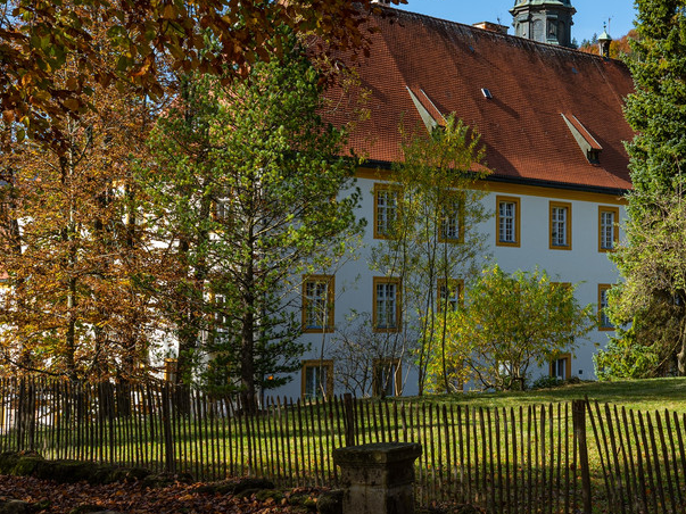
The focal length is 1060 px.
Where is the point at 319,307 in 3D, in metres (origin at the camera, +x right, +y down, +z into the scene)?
(-0.56, 1.33, 28.77)

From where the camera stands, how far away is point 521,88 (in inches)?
1501

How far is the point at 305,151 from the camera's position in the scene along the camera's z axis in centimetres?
2171

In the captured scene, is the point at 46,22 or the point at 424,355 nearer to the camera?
the point at 46,22

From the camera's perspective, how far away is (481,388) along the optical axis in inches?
1041

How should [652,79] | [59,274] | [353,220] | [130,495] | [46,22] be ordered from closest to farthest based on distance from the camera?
[46,22], [130,495], [59,274], [353,220], [652,79]

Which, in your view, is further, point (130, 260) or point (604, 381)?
point (604, 381)

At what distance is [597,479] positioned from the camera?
475 inches

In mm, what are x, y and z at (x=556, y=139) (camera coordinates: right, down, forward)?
(7630, -4188, 36929)

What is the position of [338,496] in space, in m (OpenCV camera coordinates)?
(-0.01, 2.27, 10.29)

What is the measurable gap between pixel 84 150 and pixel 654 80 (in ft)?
52.3

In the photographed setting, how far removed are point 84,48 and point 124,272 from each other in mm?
13112

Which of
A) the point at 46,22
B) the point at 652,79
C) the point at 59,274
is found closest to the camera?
the point at 46,22

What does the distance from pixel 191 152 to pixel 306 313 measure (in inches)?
286

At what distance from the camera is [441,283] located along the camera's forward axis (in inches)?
1051

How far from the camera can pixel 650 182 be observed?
2835 centimetres

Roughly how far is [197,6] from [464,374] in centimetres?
1879

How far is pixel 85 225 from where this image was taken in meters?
21.1

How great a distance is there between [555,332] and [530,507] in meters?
15.2

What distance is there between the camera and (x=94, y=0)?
270 inches

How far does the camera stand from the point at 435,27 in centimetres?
3750

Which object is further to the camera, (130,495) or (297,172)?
(297,172)

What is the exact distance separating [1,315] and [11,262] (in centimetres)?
104
